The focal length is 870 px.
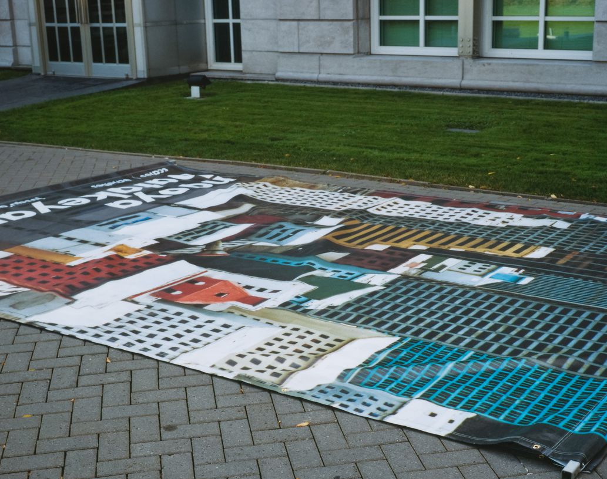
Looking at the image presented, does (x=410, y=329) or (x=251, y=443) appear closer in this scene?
(x=251, y=443)

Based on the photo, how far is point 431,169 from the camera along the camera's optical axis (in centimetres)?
1075

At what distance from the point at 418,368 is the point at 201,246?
3269 mm

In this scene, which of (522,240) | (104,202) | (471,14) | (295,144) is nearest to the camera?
(522,240)

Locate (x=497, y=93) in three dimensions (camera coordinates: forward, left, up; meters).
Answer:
(16.69, -3.73, 2.80)

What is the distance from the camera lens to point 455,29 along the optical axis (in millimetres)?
17570

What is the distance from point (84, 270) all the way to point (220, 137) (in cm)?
615

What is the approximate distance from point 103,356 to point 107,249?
96.0 inches

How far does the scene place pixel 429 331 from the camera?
592cm

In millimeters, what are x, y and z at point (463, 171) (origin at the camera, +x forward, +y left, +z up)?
(10552, -1944, 833)

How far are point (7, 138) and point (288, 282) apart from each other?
28.6 feet

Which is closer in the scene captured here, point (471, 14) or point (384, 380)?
point (384, 380)

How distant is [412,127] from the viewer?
44.7 feet

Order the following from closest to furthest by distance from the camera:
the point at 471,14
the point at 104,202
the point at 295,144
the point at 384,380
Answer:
the point at 384,380, the point at 104,202, the point at 295,144, the point at 471,14

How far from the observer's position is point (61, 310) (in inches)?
258

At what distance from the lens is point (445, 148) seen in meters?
12.0

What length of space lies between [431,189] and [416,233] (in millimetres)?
1883

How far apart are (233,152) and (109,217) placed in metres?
3.36

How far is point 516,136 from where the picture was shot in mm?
12626

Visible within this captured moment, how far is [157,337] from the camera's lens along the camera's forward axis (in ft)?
19.7

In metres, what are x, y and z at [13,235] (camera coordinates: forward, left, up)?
(8.62, 2.83, 0.04)

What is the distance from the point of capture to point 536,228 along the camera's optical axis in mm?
8235

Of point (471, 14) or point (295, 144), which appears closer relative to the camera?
point (295, 144)
